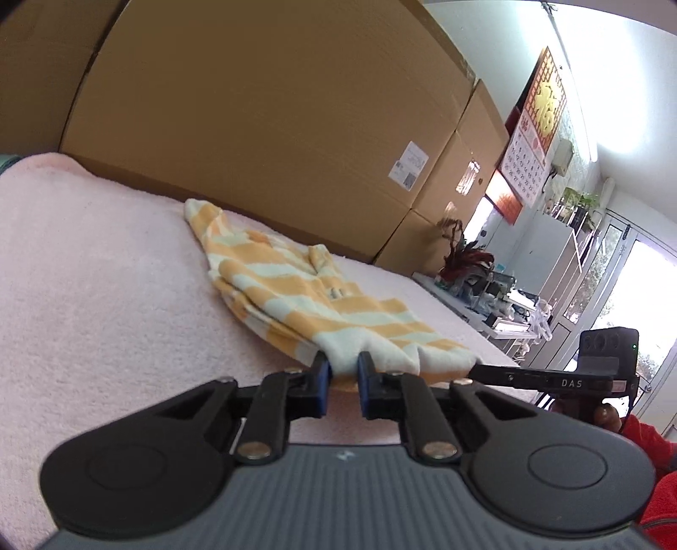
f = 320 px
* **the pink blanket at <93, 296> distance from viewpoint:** 16.1 centimetres
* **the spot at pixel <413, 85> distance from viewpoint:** 52.1 centimetres
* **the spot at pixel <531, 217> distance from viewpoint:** 122.2 centimetres
